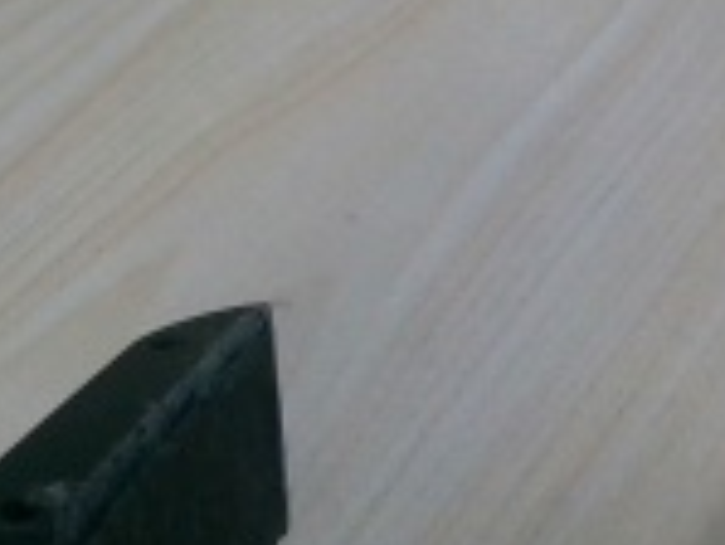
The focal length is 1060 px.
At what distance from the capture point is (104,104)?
0.18 meters

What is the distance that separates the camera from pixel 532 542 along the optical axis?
5.53 inches

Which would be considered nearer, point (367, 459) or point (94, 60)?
point (367, 459)

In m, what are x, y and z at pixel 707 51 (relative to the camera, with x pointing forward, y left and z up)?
(0.172, -0.058, 0.038)

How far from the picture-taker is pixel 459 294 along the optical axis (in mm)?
159

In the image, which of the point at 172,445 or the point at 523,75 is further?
the point at 523,75

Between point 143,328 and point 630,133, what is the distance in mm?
80

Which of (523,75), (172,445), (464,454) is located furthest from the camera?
(523,75)

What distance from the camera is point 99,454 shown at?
3.01 inches

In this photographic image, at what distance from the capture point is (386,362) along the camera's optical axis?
0.16 metres

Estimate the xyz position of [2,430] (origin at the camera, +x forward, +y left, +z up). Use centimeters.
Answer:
(16.1, 4.8, -2.2)

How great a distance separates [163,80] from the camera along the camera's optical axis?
0.18m

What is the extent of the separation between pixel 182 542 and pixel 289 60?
115 millimetres

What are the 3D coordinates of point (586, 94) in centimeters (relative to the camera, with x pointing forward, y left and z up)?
(17.1, -3.7, 2.9)

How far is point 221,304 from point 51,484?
0.09 meters

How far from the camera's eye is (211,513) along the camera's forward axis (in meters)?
0.09

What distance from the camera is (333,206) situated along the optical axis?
0.17m

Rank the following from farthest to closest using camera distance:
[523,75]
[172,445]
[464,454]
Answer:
1. [523,75]
2. [464,454]
3. [172,445]

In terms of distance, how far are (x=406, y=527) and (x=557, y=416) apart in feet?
0.09

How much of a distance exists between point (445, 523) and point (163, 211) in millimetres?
66

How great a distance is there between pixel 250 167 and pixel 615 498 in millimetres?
78

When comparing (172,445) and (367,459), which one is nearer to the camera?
(172,445)

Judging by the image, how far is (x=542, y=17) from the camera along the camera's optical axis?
0.18m
